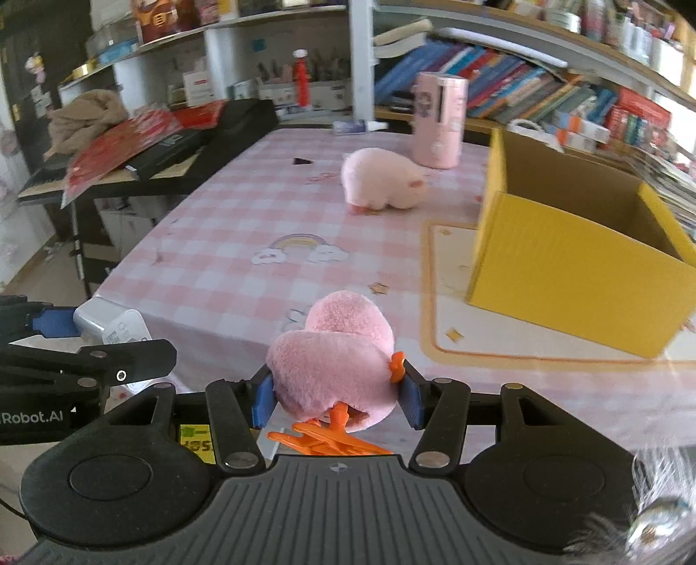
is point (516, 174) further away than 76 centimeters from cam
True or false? false
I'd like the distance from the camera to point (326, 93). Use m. 0.767 meters
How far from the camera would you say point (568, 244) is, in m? 0.200 meters
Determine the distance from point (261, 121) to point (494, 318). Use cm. 65.2 centimeters
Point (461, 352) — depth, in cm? 24.9 centimeters
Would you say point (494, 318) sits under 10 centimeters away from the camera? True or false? false
